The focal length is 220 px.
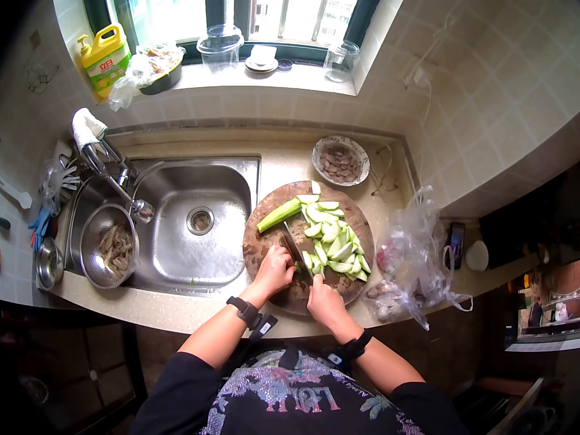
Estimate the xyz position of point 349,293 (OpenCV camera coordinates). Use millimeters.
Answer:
(144, 191, 516)

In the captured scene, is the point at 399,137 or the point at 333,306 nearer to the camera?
the point at 333,306

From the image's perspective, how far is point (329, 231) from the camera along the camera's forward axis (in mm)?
542

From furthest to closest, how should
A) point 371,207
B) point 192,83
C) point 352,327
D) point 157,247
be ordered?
point 157,247 > point 371,207 > point 192,83 > point 352,327

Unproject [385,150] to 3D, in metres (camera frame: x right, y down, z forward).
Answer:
(0.318, -0.222, 0.672)

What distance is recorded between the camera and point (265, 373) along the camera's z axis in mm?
266

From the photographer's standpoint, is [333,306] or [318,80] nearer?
[333,306]

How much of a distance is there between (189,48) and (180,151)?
0.336 metres

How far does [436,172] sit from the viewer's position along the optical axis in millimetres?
524

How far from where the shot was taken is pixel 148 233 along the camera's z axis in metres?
0.734

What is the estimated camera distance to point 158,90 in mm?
454

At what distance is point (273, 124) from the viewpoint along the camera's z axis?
0.633 m

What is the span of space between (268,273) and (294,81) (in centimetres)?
48.0

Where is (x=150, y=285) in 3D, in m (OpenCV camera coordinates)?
(-0.425, 0.207, 0.554)

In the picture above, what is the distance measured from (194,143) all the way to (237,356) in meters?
0.631

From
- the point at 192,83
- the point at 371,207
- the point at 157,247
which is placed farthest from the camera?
the point at 157,247

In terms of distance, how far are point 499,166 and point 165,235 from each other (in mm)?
1038

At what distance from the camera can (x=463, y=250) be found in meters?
0.608

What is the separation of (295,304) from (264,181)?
0.364 meters

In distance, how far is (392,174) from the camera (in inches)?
25.88

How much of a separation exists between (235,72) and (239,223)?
519 mm

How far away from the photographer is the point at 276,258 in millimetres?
464
